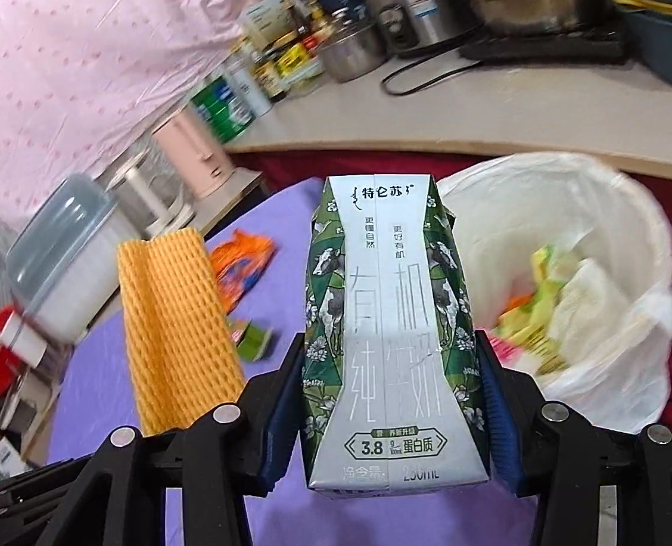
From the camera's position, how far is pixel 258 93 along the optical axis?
1027 mm

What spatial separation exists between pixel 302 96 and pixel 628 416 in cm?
102.1

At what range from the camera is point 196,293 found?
0.645 ft

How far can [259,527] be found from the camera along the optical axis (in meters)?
0.241

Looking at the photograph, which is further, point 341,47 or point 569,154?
point 341,47

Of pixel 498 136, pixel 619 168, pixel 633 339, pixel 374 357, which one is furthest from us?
pixel 498 136

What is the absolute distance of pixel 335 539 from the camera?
0.211 meters

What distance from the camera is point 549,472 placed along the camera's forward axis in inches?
2.29

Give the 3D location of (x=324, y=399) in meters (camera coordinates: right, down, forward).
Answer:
(-0.004, 0.034, 0.097)

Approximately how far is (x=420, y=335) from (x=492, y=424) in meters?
0.033

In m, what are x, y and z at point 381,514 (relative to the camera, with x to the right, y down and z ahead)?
(0.024, 0.164, 0.211)

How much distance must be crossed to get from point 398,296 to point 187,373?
126mm

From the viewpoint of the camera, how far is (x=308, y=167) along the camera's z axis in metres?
0.898

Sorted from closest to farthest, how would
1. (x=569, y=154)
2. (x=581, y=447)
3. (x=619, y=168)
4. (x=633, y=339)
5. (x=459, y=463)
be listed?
(x=581, y=447)
(x=459, y=463)
(x=633, y=339)
(x=619, y=168)
(x=569, y=154)

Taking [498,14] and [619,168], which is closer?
[619,168]

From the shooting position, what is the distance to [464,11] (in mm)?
595

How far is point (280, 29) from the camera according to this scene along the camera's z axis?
108.3 cm

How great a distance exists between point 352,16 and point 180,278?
119.2 centimetres

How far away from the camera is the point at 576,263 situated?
31.4 cm

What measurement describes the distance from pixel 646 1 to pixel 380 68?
0.657m

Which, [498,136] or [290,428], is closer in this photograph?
[290,428]

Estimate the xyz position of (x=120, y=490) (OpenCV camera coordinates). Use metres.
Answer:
(-0.045, 0.044, 0.055)
